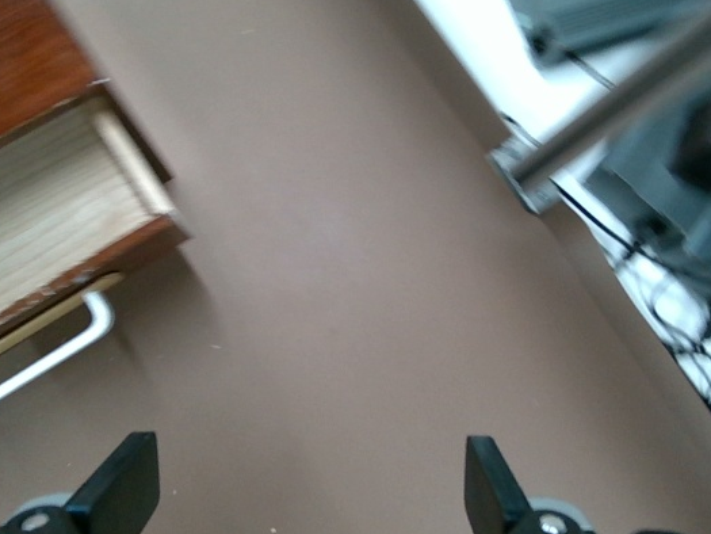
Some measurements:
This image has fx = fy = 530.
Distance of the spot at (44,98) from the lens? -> roughly 34.5 cm
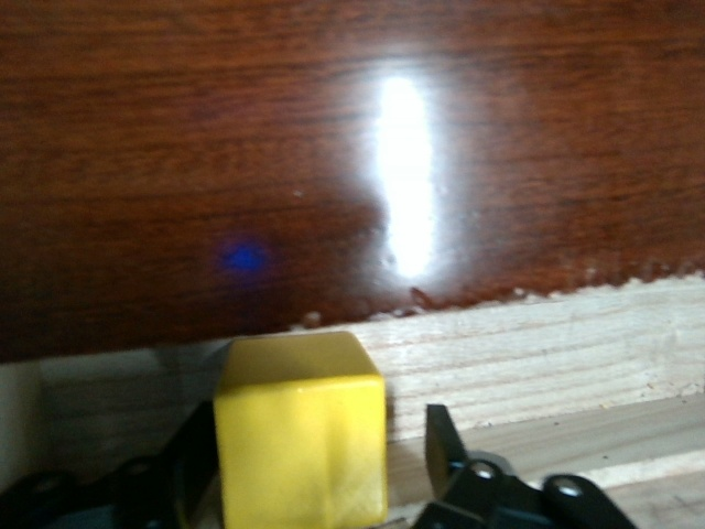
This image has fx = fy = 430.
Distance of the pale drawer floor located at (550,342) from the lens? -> roughly 19.1 cm
